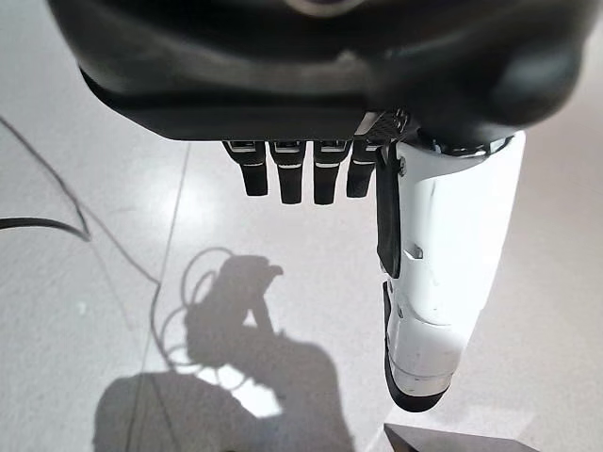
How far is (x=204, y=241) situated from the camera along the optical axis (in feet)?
1.820

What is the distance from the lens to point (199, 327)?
499 mm

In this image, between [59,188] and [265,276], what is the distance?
0.397 metres

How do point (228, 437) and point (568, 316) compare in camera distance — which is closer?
point (228, 437)

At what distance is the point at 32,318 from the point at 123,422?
8.28 inches

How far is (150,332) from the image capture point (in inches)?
18.97

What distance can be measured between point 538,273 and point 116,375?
33.45 inches

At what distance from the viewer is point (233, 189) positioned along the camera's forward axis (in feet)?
1.987

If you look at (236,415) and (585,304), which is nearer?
(236,415)

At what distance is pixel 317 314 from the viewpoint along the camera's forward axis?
550mm

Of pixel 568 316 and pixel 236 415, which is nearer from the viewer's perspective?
pixel 236 415

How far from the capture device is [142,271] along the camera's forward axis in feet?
1.688

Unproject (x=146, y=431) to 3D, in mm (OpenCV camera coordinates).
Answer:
(-230, 300, 434)

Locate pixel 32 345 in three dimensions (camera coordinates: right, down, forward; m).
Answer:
(-0.408, 0.184, 0.450)

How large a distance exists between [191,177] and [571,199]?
0.952 m

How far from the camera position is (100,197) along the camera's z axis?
0.551 m

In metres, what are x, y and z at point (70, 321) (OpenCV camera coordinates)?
(-0.366, 0.155, 0.470)

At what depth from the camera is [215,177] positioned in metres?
0.607

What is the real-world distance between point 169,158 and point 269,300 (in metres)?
0.340

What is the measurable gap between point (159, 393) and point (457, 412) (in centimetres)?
49.7

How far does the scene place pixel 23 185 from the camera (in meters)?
0.537
